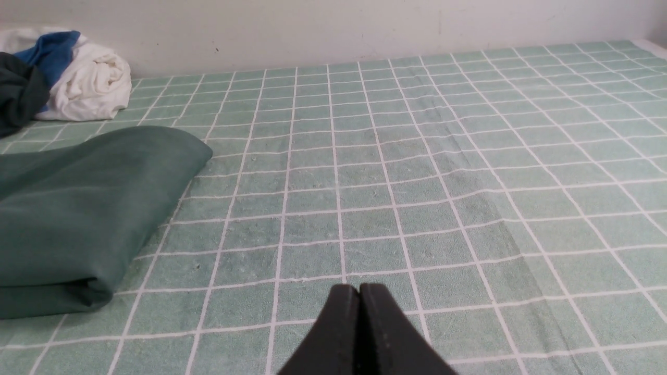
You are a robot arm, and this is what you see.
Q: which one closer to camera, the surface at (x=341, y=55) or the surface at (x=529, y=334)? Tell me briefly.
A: Closer: the surface at (x=529, y=334)
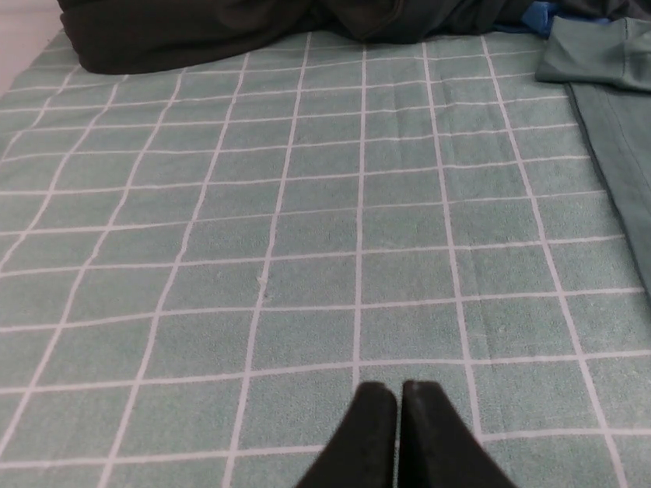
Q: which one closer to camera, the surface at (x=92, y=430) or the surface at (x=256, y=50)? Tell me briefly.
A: Closer: the surface at (x=92, y=430)
